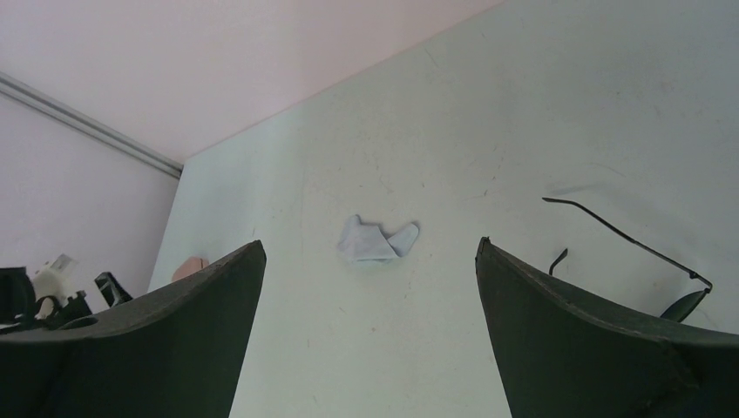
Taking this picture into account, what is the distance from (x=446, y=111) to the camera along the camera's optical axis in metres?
0.534

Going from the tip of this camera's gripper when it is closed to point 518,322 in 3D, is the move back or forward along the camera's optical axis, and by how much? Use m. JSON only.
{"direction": "back", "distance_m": 0.042}

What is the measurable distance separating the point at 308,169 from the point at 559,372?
599mm

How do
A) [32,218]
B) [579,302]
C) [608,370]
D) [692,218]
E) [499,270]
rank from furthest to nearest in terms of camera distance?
[32,218]
[692,218]
[499,270]
[579,302]
[608,370]

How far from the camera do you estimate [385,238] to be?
502 millimetres

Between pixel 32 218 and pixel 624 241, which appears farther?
pixel 32 218

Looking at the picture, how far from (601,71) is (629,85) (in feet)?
0.122

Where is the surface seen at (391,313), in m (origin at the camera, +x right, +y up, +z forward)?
(0.023, -0.126, 0.453)

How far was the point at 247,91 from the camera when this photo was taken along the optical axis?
0.731 metres

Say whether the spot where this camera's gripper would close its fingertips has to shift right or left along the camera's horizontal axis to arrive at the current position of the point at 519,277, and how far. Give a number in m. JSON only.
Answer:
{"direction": "right", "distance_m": 0.044}

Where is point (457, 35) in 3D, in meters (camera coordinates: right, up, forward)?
(0.133, 0.272, 0.583)

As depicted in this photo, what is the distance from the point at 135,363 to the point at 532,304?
9.1 centimetres

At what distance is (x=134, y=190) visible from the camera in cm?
88.4

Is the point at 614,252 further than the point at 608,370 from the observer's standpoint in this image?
Yes

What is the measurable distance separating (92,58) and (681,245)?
0.897 m

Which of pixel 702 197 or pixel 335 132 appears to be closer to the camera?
pixel 702 197

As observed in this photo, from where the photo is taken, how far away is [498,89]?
1.637ft

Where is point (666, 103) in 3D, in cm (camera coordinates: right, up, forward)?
(29.8, 10.8, 37.7)

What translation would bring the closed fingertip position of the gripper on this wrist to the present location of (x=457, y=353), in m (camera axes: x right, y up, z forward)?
(0.091, -0.134, 0.243)

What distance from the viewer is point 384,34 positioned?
2.006 feet

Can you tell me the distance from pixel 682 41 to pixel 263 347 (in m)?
0.635

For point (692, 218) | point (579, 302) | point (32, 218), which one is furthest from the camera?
point (32, 218)

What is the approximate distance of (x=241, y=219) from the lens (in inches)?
27.80

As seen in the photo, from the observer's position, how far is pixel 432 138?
1.733ft

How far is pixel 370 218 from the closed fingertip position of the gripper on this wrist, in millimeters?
382

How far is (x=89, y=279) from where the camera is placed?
2.508 feet

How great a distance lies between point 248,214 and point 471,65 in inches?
18.10
